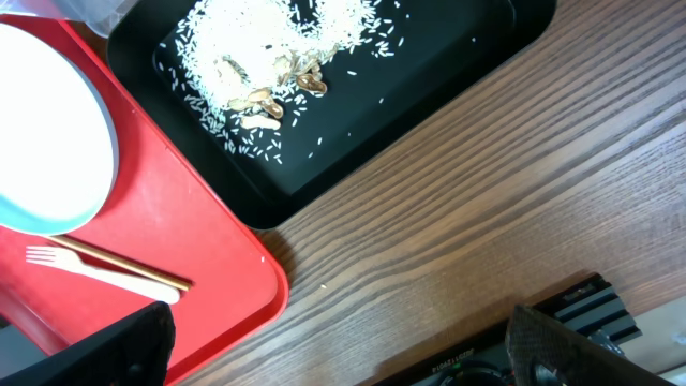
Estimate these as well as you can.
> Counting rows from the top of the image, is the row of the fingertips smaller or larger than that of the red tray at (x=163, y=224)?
Larger
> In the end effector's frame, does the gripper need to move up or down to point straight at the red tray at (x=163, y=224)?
Down
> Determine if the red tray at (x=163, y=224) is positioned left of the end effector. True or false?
True
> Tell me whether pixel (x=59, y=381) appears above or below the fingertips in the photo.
Below
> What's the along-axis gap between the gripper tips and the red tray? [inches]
8.7 inches
